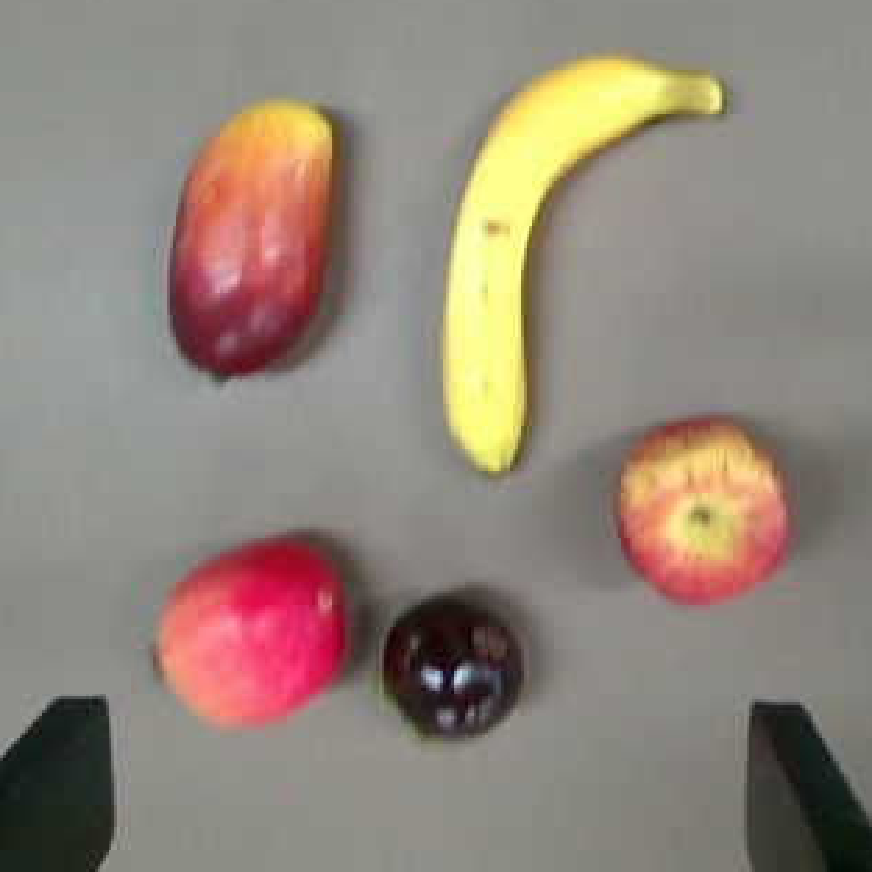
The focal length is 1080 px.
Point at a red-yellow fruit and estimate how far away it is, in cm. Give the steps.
Position in the image: (249, 238)
Endpoints: (239, 375), (258, 103)
Size in pixels = sqrt((258 - 239)^2 + (375 - 103)^2) = 273 px
Real size: about 11.6 cm
Depth = focal length * real size / size in pixels = 1080 * 11.6 / 273 = 45.9 cm
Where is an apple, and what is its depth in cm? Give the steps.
Position in the image: (249, 644)
Endpoints: (160, 665), (340, 605)
Size in pixels = sqrt((340 - 160)^2 + (665 - 605)^2) = 190 px
Real size: about 7.8 cm
Depth = focal length * real size / size in pixels = 1080 * 7.8 / 190 = 44.3 cm
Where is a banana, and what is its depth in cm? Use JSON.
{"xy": [583, 101], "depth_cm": 44.6}
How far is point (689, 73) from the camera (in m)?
0.474
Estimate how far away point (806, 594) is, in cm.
47.7
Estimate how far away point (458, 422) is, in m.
0.460
